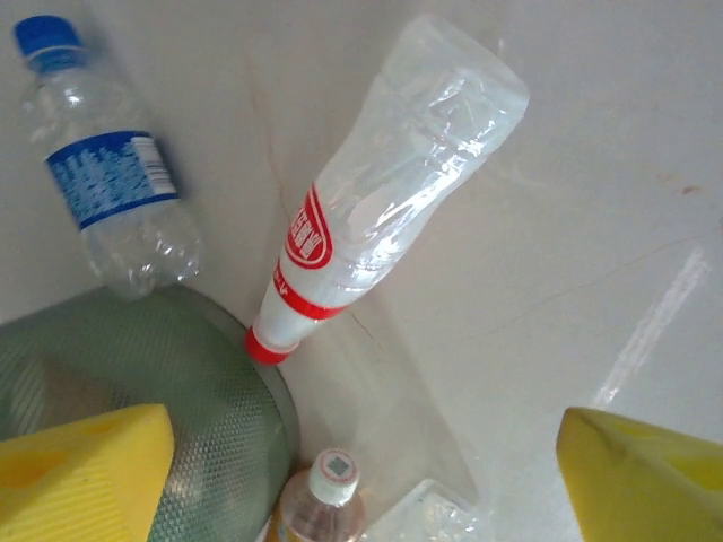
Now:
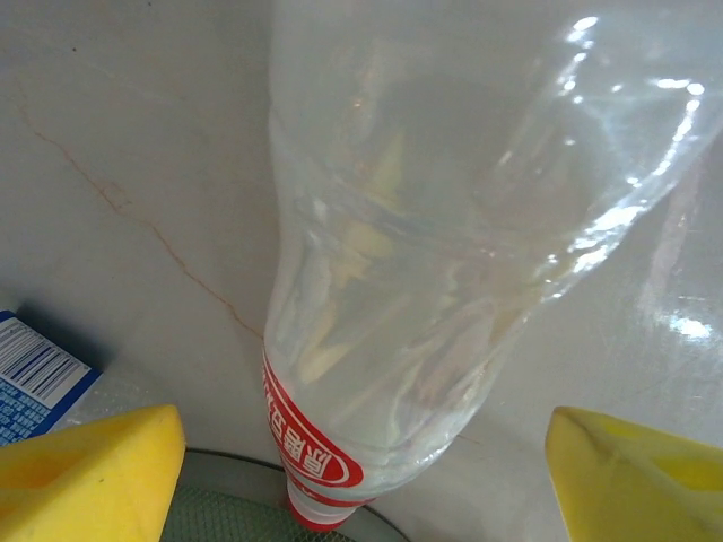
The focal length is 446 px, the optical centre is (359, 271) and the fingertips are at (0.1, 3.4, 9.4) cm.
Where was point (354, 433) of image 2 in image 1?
[340, 227]
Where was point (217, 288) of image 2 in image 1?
[282, 168]
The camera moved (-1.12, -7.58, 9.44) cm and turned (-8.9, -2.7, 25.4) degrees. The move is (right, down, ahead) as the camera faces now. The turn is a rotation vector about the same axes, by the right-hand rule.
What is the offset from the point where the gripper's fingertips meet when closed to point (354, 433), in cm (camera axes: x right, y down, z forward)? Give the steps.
In image 1: (340, 227)
Lens distortion: small
Without the rotation = (340, 227) rotated by (8.9, 2.7, -25.4) degrees = (327, 166)
Disparity in y = 166 − 433 = -267 px
Pixels from centre = 166 − 271 = -105 px
Depth = (focal length × move down − pixels from centre × move ahead) / disparity = (446 × (-7.58) − (-105) × 9.44) / (-267) = (-3380.68 − (-991.2)) / (-267) = -2389.48 / (-267) = 8.9 cm
Right of the camera = (x − centre x) × depth / focal length = (354 − 359) × 8.9 / 446 = -0.1 cm
Down from the camera = (y − centre y) × depth / focal length = (433 − 271) × 8.9 / 446 = 3.2 cm
From the fingertips = (right, down, depth) − fingertips = (-0.1, 3.2, 8.9) − (0.1, 3.4, 9.4) = (-0.2, -0.2, -0.5) cm
Between the fingers? yes
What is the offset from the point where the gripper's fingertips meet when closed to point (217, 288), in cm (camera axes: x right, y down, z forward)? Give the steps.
In image 1: (282, 168)
Lens distortion: small
Without the rotation = (282, 168) rotated by (8.9, 2.7, -25.4) degrees = (247, 136)
Disparity in y = 136 − 288 = -152 px
Pixels from centre = 136 − 271 = -135 px
Depth = (focal length × move down − pixels from centre × move ahead) / disparity = (446 × (-7.58) − (-135) × 9.44) / (-152) = (-3380.68 − (-1274.4)) / (-152) = -2106.28 / (-152) = 13.9 cm
Right of the camera = (x − centre x) × depth / focal length = (217 − 359) × 13.9 / 446 = -4.4 cm
Down from the camera = (y − centre y) × depth / focal length = (288 − 271) × 13.9 / 446 = 0.5 cm
From the fingertips = (right, down, depth) − fingertips = (-4.4, 0.5, 13.9) − (0.1, 3.4, 9.4) = (-4.5, -2.9, 4.5) cm
Between the fingers? no
